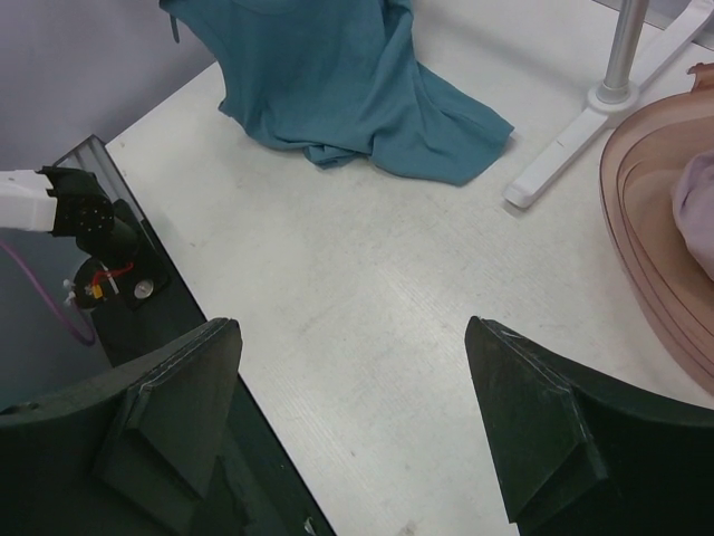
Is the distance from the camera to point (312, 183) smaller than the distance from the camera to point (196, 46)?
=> Yes.
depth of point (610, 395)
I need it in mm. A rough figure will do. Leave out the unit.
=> 79
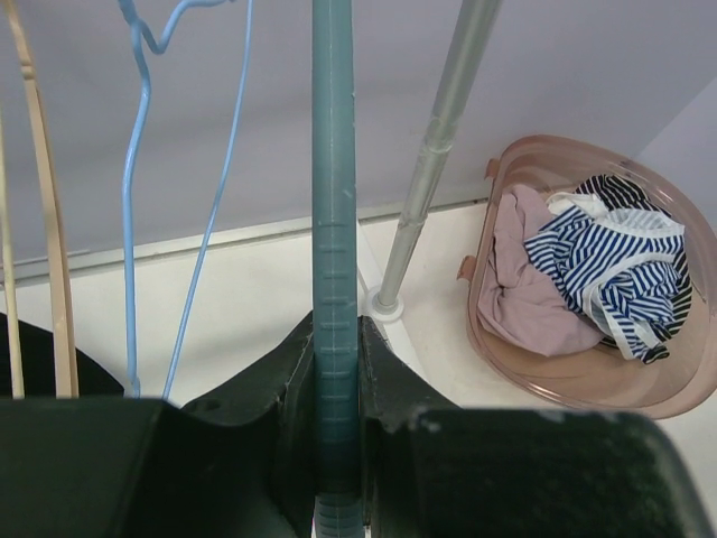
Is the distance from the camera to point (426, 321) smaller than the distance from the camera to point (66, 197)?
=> No.
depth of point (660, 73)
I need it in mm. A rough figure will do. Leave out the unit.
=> 643
